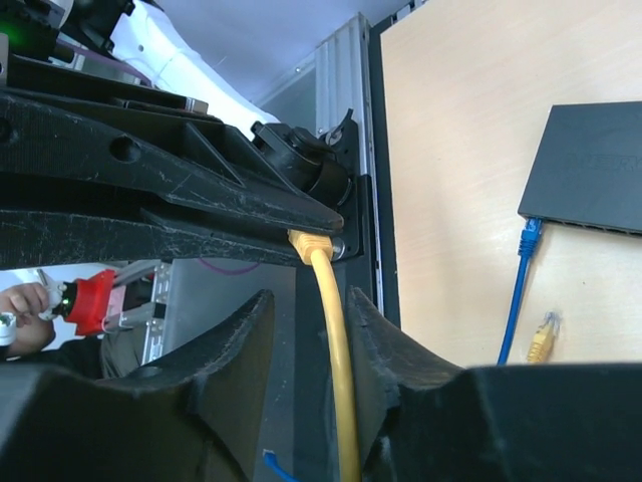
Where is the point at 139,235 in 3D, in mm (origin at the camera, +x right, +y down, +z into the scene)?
(-66, -3, 142)

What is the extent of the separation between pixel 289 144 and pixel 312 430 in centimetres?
32.2

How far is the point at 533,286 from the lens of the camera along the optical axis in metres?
0.33

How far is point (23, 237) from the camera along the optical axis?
0.13m

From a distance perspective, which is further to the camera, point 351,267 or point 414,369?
point 351,267

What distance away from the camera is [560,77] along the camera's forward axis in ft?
1.19

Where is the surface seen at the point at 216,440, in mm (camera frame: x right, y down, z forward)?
(-18, 33, 67)

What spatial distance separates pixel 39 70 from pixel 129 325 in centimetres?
82.8

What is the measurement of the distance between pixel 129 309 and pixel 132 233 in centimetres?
86.5

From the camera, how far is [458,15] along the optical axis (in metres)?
0.47

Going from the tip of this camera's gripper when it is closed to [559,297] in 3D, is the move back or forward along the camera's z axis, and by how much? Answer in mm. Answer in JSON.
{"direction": "forward", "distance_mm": 169}

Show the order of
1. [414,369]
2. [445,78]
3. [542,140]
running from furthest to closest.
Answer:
1. [445,78]
2. [542,140]
3. [414,369]

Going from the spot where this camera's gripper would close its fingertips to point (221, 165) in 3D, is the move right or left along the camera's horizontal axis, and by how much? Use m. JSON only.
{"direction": "left", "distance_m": 0.036}

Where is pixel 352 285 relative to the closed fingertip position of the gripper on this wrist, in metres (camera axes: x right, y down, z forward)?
(0.041, 0.030, 0.322)

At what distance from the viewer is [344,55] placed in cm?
60.4

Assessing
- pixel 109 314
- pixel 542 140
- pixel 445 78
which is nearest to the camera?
pixel 542 140

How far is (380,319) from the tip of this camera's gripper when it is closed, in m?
0.05

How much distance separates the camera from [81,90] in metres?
0.15

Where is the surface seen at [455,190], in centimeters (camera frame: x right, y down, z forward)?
(13.8, -5.6, 41.0)

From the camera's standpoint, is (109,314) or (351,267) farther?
(109,314)

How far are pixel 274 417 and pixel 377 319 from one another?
1.487ft

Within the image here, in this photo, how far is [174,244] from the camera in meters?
0.15

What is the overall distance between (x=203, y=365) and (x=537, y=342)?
1.017ft

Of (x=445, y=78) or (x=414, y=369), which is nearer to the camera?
(x=414, y=369)

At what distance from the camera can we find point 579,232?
0.32 metres

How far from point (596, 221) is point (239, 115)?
33.7 cm

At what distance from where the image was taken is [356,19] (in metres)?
0.60
